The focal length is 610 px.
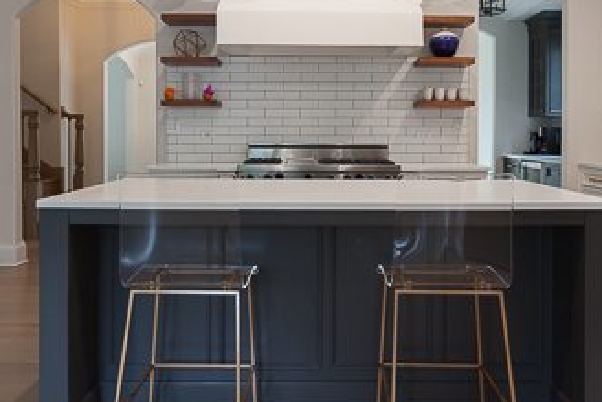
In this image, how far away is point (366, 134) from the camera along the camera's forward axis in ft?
16.4

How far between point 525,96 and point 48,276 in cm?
728

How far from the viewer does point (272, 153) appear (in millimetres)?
4939

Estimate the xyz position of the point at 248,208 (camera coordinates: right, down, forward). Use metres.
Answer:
(-0.18, 0.02, 2.13)

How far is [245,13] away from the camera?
409 cm

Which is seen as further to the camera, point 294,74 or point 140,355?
point 294,74

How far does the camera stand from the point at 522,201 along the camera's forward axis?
2196 millimetres

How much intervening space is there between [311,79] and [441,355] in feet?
9.72

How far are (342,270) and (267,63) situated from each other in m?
2.86

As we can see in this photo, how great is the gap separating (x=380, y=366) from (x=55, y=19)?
20.2ft

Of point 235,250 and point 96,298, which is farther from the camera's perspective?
point 96,298

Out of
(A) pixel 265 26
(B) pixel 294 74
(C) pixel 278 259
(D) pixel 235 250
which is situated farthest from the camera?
(B) pixel 294 74

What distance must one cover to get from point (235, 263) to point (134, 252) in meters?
0.33

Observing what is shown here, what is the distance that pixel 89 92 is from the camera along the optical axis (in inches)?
306

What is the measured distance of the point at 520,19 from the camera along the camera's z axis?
796 cm

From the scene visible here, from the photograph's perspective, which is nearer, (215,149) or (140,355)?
(140,355)

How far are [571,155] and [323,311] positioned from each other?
3451 mm

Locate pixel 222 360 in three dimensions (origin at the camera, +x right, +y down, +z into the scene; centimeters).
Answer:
(-31, 63, 251)

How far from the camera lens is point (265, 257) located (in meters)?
2.46

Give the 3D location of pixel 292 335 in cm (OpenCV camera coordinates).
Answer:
(-3, 52, 250)

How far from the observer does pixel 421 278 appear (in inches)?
83.0

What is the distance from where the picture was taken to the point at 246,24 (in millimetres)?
4101

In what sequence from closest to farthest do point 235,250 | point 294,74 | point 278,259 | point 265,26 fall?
1. point 235,250
2. point 278,259
3. point 265,26
4. point 294,74
